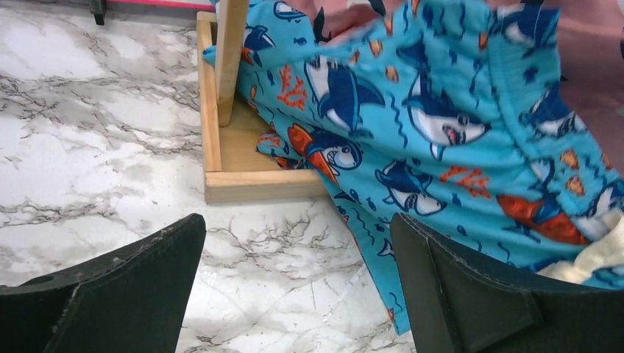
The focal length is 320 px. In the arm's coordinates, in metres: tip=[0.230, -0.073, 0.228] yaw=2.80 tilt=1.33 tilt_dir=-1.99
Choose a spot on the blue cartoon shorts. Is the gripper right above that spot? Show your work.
Blue cartoon shorts: at (419, 109)
Going straight down, the gripper lands at: (242, 282)
Error right in the image ≈ 0.109 m
Error up in the image ≈ 0.116 m
Image right, in the arm's axes = (cos(yaw), sin(yaw)) = (cos(2.80), sin(2.80)) = (-0.942, 0.335)
Image up, in the arm's axes = (-sin(yaw), cos(yaw)) = (-0.335, -0.942)
Move = error right × image right + error up × image up = 0.109 × (-0.942, 0.335) + 0.116 × (-0.335, -0.942) = (-0.142, -0.073) m
Goal = tip + move = (0.230, -0.073) + (-0.142, -0.073) = (0.088, -0.146) m
Distance to move = √((-0.142)² + (-0.073)²) = 0.160 m
Lined up (within 0.02 m)? 0.160 ≥ 0.02, so no
